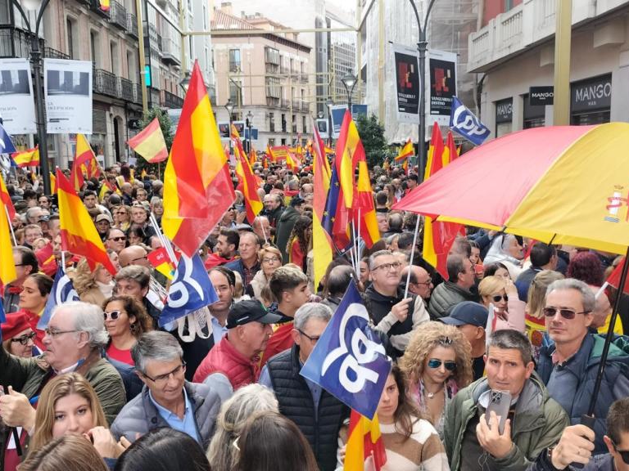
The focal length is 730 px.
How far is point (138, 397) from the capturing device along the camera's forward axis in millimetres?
3532

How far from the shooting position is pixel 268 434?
2.58 meters

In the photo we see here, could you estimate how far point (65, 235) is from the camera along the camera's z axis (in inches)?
244

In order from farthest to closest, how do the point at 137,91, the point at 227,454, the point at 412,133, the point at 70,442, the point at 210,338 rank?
the point at 137,91
the point at 412,133
the point at 210,338
the point at 227,454
the point at 70,442

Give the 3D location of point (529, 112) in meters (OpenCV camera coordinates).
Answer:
(6.11, -3.51, 21.03)

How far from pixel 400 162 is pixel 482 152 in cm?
2412

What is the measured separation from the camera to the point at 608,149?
293 cm

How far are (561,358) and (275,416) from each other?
1.82m

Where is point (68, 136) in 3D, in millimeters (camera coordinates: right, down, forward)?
(-8465, -3395, 24804)

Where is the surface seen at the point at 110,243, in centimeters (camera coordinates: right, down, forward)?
(-231, 9, 818)

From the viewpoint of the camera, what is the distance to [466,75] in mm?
27140

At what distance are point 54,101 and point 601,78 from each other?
11.8m

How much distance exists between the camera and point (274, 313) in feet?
14.6

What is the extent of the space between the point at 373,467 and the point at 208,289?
221 cm

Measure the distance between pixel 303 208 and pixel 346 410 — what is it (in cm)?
752

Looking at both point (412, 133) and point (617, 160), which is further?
point (412, 133)

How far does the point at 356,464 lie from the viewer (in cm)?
304

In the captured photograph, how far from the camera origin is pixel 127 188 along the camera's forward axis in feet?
48.4

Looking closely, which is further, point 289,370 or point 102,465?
point 289,370

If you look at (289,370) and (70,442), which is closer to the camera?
(70,442)

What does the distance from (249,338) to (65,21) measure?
91.4ft

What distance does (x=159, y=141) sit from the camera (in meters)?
12.8

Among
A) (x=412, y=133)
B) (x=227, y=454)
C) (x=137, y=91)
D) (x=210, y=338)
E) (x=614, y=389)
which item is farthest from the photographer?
(x=137, y=91)
